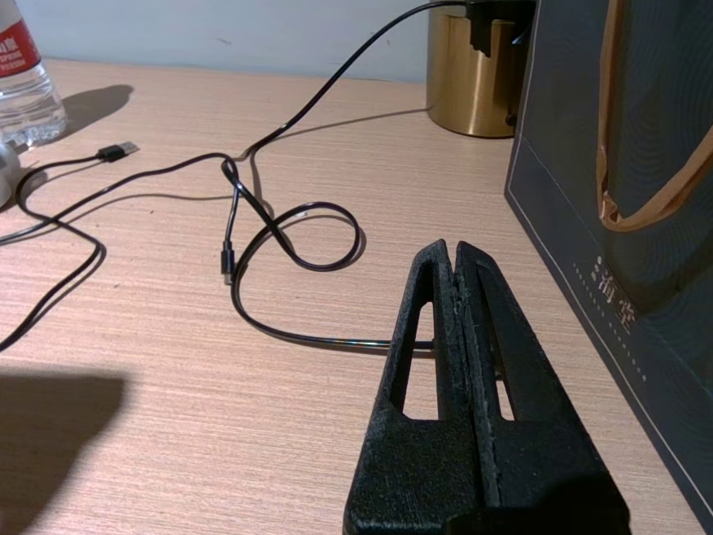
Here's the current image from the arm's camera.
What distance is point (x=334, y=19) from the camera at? about 56.4 centimetres
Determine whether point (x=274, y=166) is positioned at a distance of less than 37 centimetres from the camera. no
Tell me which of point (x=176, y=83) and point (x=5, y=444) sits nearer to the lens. point (x=5, y=444)
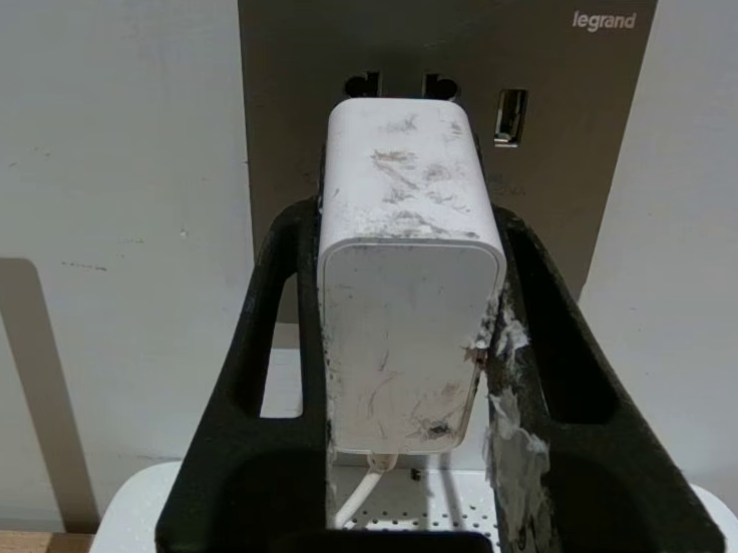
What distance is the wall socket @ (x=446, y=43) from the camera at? about 14.5 centimetres
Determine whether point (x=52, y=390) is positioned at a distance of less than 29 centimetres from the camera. yes
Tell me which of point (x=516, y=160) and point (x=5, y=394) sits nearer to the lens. point (x=516, y=160)
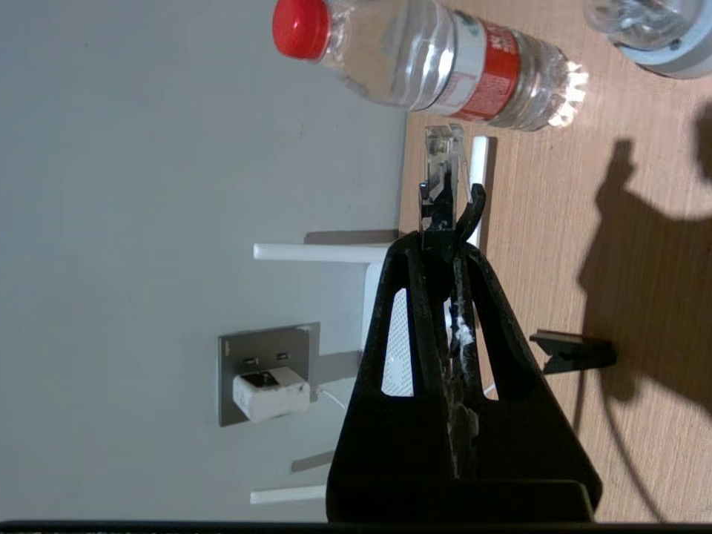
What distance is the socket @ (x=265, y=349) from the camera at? about 47.6 centimetres
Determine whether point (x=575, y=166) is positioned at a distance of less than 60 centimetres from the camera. yes
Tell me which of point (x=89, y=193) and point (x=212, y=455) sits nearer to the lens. point (x=89, y=193)
